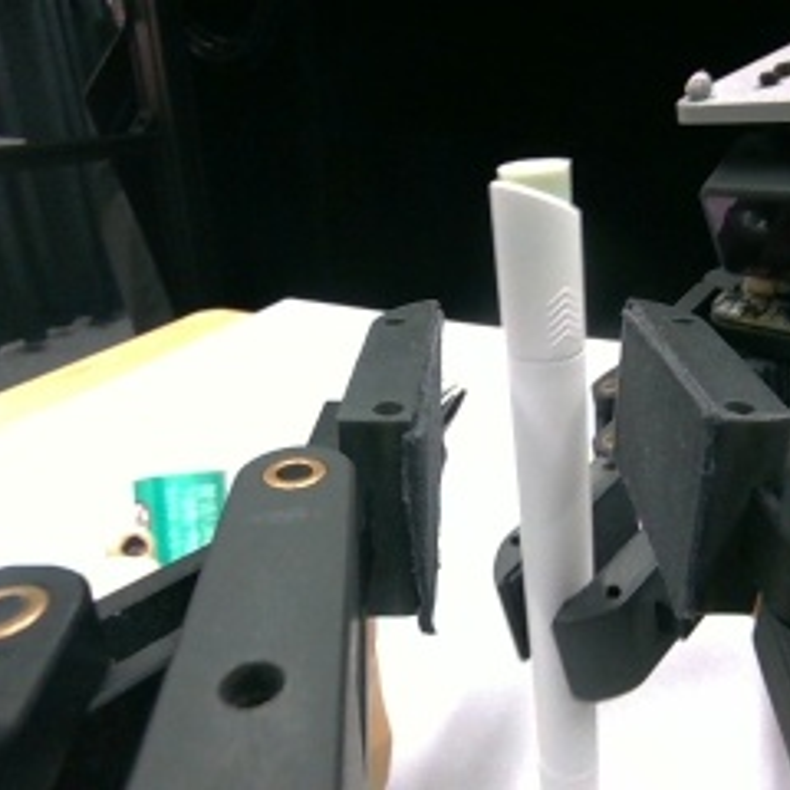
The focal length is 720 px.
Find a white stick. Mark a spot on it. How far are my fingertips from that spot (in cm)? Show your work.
Where the fingertips would meet: pixel (511, 365), depth ≈ 10.8 cm
White stick: pixel (534, 218), depth ≈ 10.4 cm
Ahead = object depth - fingertip depth = 10.4 - 10.8 = -0.4 cm
Right of the fingertips ≈ 0.3 cm
Down from the fingertips ≈ -2.1 cm
Distance = √(ahead² + right² + down²) = √((-0.4)² + 0.3² + (-2.1)²) = 2.2 cm
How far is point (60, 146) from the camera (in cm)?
123.4
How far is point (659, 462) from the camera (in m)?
0.10
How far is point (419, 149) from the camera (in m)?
1.10
